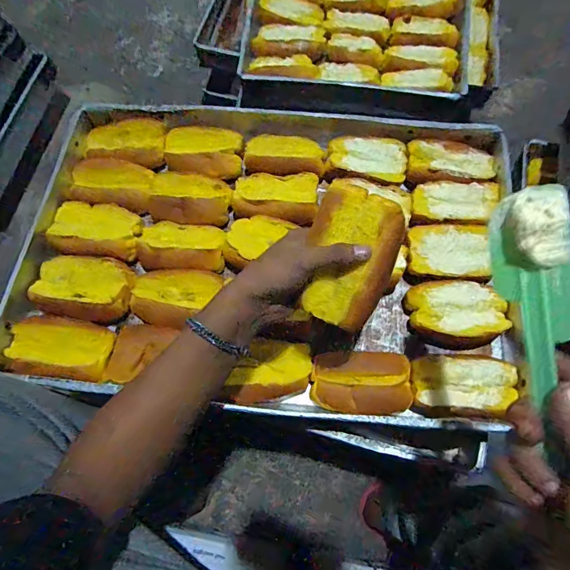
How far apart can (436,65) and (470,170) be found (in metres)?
0.289

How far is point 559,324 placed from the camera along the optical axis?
0.773 ft

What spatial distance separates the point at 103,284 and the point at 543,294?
1.538 ft

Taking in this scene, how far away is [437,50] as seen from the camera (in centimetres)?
71.8

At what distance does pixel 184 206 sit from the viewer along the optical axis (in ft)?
1.802

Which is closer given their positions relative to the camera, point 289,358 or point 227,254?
point 289,358

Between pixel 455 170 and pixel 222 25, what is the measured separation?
681 millimetres

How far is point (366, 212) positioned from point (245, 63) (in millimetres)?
551

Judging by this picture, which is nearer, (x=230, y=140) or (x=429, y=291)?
(x=429, y=291)

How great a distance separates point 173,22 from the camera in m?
1.114

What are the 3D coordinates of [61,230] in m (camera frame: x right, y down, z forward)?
(-0.307, -0.075, 0.543)

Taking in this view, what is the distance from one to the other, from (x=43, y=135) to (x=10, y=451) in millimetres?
832

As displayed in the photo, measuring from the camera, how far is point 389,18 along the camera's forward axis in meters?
0.780

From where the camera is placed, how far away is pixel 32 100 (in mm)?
907

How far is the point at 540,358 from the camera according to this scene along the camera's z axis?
0.782 ft

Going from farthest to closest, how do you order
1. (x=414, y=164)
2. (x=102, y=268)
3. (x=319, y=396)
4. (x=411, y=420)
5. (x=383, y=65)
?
(x=383, y=65) → (x=414, y=164) → (x=102, y=268) → (x=319, y=396) → (x=411, y=420)

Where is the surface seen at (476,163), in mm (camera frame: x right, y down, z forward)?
(268, -169, 553)

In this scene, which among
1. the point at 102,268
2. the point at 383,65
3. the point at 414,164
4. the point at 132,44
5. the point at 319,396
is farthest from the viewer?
the point at 132,44

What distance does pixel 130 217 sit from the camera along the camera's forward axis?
548mm

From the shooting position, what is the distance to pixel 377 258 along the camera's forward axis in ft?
1.074

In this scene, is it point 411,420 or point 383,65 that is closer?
point 411,420

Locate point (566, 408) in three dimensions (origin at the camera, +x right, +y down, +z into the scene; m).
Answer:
(0.157, 0.069, 0.221)

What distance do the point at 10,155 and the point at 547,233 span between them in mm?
1052
